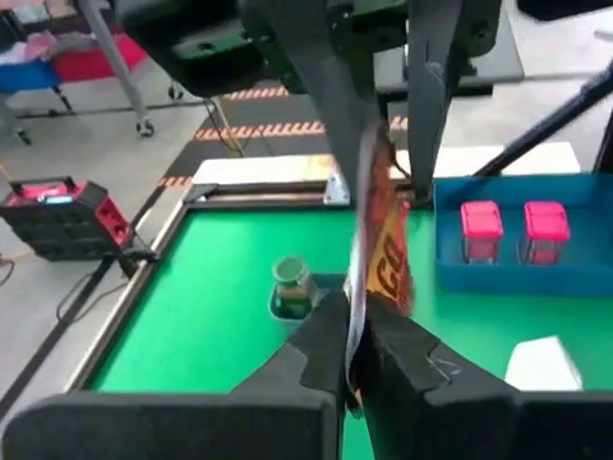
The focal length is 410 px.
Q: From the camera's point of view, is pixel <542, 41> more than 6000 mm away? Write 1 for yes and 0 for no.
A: 0
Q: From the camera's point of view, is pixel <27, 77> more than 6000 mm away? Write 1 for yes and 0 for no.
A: 0
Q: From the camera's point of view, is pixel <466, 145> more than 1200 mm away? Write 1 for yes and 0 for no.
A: 1
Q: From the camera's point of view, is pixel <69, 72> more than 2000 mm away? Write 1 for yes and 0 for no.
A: 1
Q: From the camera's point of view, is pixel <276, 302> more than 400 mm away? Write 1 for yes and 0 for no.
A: 1
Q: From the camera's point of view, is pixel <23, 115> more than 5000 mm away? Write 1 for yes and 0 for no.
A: 0
